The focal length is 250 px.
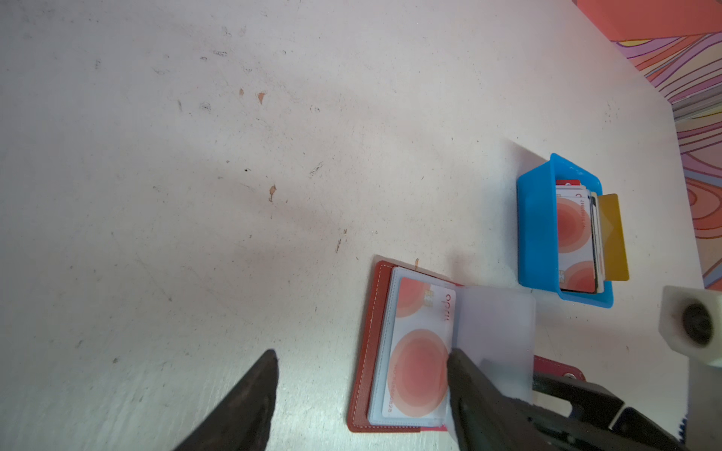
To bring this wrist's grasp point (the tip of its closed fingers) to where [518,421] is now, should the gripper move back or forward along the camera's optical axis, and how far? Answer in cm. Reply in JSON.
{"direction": "back", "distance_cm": 3.2}

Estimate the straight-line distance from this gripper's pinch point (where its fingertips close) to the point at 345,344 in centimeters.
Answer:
8.4

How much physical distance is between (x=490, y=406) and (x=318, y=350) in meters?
0.12

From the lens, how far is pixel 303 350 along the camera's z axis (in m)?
0.16

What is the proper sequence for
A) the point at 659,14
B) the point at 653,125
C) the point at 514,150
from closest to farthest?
the point at 514,150 → the point at 659,14 → the point at 653,125

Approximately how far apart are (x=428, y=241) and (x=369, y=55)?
0.525ft

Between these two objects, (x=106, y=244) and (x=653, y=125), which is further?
(x=653, y=125)

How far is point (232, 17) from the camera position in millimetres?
176

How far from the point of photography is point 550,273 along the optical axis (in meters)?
0.22

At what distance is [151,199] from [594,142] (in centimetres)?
53.5

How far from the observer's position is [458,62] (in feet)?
0.90

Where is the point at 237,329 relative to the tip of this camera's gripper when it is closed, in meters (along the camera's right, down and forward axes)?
(-0.072, 0.008, 0.052)

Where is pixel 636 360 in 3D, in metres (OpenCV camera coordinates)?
(0.356, 0.170, 0.329)

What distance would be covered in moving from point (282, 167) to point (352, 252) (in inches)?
2.93

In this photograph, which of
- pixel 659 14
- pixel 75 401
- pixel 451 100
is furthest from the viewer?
pixel 659 14

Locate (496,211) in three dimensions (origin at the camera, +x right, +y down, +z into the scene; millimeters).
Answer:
(136, -10, 259)

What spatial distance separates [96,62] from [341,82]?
147mm

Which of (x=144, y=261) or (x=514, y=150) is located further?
(x=514, y=150)

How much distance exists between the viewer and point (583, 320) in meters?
0.29

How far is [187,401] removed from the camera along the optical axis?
0.13 meters

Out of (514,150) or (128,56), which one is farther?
(514,150)

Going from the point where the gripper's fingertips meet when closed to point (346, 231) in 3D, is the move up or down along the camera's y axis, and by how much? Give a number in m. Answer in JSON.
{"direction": "up", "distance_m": 0.044}

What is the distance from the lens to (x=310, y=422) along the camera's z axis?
0.510 feet

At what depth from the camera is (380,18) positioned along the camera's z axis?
0.771ft

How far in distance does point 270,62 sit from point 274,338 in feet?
0.58

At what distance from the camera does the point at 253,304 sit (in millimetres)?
152

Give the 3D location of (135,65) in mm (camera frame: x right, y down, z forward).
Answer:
(-132, -84, 147)
